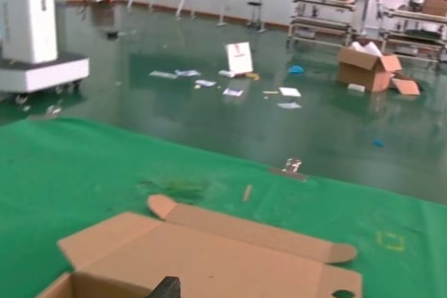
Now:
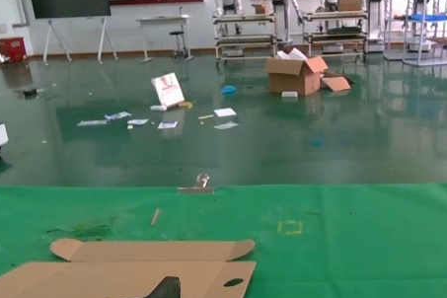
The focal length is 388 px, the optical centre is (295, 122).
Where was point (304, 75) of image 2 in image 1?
[375, 71]
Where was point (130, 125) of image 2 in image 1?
[198, 85]
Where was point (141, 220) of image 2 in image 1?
[233, 193]
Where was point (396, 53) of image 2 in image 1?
out of view
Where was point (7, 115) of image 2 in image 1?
[88, 51]
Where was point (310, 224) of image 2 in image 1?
[412, 243]
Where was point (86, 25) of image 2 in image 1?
out of view
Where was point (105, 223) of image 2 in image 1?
[197, 188]
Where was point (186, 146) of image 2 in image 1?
[247, 117]
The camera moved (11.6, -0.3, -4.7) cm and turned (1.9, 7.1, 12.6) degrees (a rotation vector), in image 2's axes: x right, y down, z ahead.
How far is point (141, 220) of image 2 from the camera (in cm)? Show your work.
In image 1: (233, 193)
Lens distortion: small
With the camera's turn undone = (233, 193) rotated by (-1.9, -7.1, -12.6) degrees = (201, 226)
Disparity in x = 201 − 141 = 60 px
Pixels from centre = 201 − 295 = -94 px
Depth = (focal length × move right − pixels from centre × move ahead) / disparity = (388 × 11.6 − (-94) × (-4.7)) / 60 = (4500.8 − 441.8) / 60 = 4059 / 60 = 67.7 cm
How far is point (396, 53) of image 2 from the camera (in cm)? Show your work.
In image 1: out of view, so can't triangulate
Estimated depth ≈ 703.4 cm
